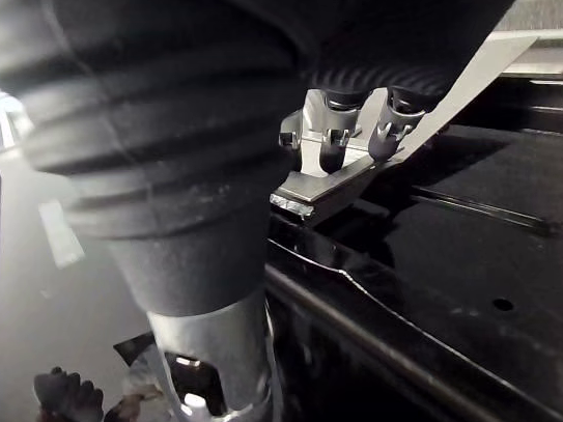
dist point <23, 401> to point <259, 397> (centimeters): 15.5
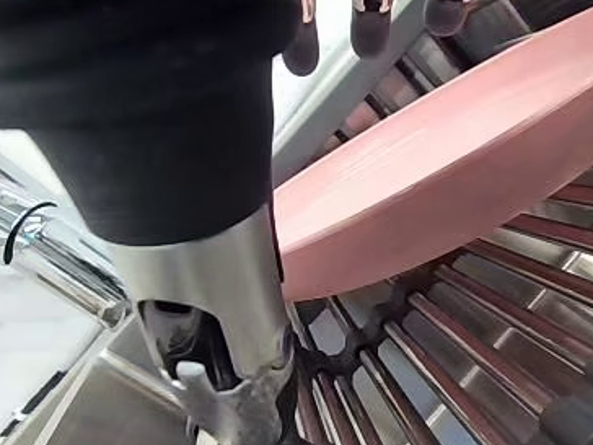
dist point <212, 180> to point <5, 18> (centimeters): 2.3
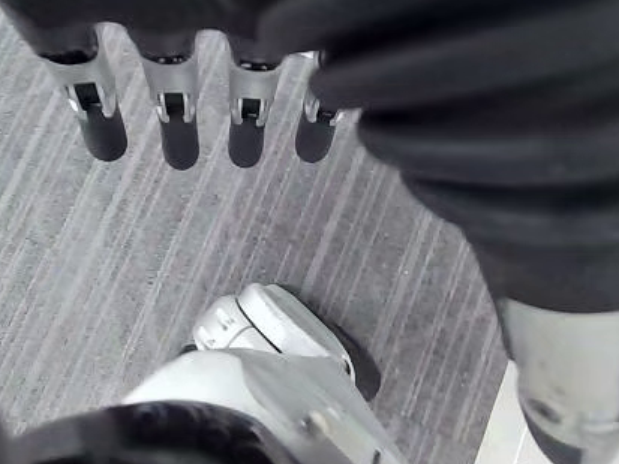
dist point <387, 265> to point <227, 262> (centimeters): 22.1
